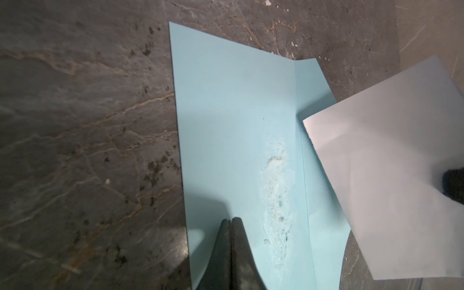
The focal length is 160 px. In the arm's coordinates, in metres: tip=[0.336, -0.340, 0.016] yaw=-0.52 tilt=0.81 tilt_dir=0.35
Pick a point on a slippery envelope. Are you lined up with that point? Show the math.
Slippery envelope: pixel (226, 120)
Where the gripper would land, going straight down: (227, 228)
Gap right in the image ≈ -0.003 m
Gap up in the image ≈ 0.061 m
Image right, in the arm's axes = (cos(yaw), sin(yaw)) = (cos(-0.52), sin(-0.52)) = (0.868, -0.497)
Image up, in the arm's axes = (-sin(yaw), cos(yaw)) = (0.497, 0.868)
Move = gap right · image right + gap up · image up = -0.003 · (0.868, -0.497) + 0.061 · (0.497, 0.868) = (0.028, 0.054) m
Goal = tip + move = (0.336, -0.340) + (0.028, 0.054) = (0.364, -0.286) m
Distance to move = √(0.028² + 0.054²) = 0.061 m
Lined up (within 0.02 m)? 0.061 ≥ 0.02, so no
